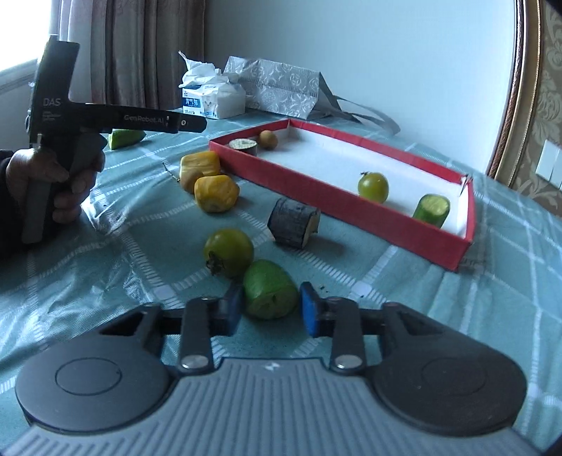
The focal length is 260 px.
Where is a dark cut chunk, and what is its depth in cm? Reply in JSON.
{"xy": [294, 223], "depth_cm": 19.6}
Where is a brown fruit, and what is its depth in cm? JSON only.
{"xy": [268, 139], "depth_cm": 37.3}
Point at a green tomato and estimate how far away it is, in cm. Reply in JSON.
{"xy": [373, 187], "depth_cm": 26.0}
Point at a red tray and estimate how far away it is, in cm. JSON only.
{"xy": [351, 199], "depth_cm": 22.4}
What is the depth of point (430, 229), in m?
0.187
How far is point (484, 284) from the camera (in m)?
0.177
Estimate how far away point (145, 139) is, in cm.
43.2
